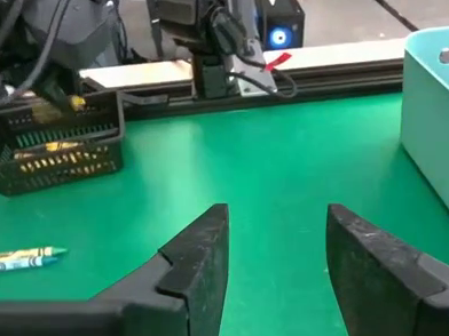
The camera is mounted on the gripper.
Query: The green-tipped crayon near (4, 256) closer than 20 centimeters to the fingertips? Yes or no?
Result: no
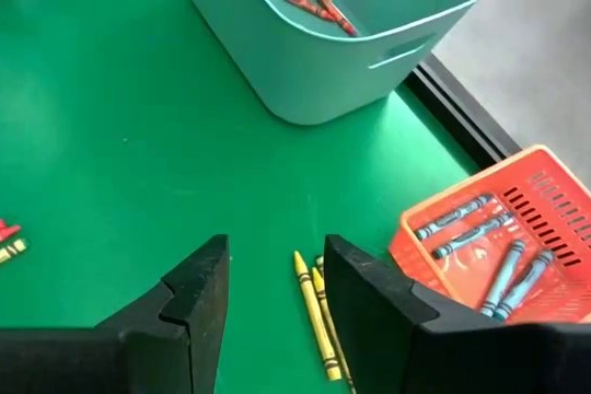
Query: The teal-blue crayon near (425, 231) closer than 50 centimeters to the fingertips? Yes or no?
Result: yes
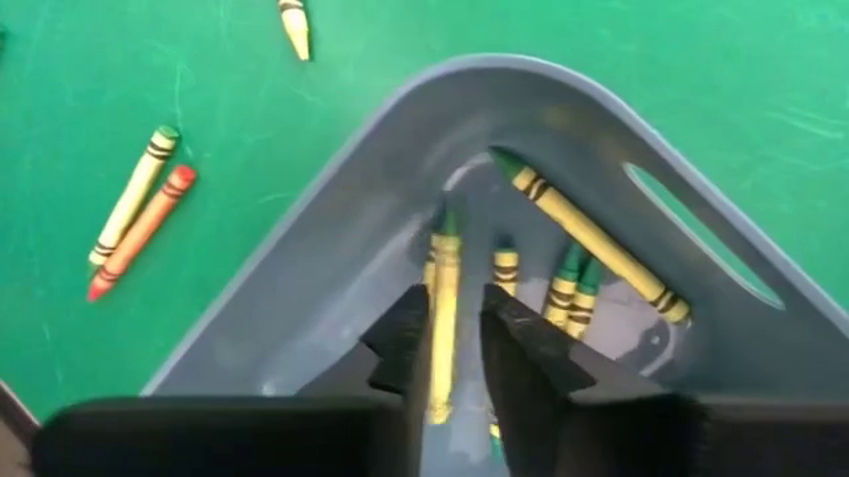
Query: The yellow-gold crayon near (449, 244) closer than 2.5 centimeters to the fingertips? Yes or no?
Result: no
